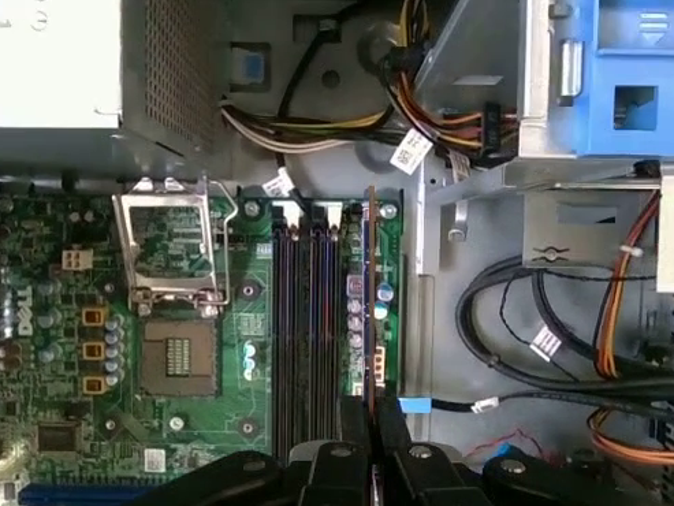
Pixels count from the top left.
From where this photo was taken, how far away is pixel (609, 430)? (Unit: m) A rough figure will do. 0.30m
From the camera, how far is pixel (446, 193)? (Unit: m) A rough figure will do. 0.23m
camera to pixel (388, 323) distance pls
(Unit: m) A rough figure will do. 0.29m
What's the camera's distance to pixel (110, 164)? (Unit: m) A rough figure will do. 0.22m
What's the camera depth reading for pixel (594, 55)? (Unit: m) A rough figure will do. 0.13m
From where this photo was taken, how far away is pixel (364, 107)? (Unit: m) A rough figure will do. 0.29m
